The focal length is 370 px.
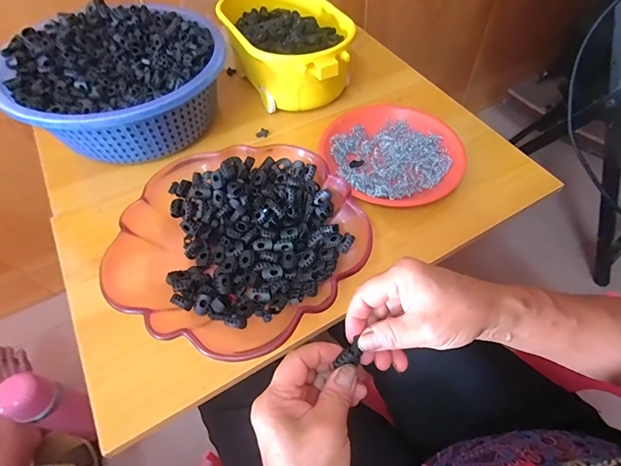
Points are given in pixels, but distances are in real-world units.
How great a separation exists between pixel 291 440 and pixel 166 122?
400mm

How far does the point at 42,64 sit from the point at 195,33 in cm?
19.2

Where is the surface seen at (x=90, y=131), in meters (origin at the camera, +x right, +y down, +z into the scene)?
(-0.254, -0.119, 0.456)

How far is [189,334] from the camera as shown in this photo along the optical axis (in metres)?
0.317

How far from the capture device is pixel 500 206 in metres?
0.452

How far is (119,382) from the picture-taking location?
0.353 m

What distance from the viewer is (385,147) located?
51.3 cm

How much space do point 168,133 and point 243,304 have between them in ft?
0.844

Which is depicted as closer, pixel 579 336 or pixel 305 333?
pixel 579 336

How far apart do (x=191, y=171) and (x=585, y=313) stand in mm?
420

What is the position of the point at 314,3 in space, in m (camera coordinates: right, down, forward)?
(0.009, -0.376, 0.602)

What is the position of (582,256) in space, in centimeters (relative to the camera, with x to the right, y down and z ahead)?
(78.7, 6.8, 98.2)

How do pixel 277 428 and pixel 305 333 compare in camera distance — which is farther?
pixel 305 333

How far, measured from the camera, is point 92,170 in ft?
1.715

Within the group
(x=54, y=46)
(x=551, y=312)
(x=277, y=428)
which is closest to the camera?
(x=277, y=428)

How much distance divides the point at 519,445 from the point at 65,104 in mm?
614

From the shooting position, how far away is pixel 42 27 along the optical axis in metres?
0.542

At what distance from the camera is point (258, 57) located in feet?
1.649

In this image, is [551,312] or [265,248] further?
[265,248]

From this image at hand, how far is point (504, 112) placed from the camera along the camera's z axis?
1359 mm

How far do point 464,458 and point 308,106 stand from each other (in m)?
0.492

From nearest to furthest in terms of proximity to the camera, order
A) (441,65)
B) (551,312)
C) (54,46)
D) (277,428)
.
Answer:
(277,428) → (551,312) → (54,46) → (441,65)

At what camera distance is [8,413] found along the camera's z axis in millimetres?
572
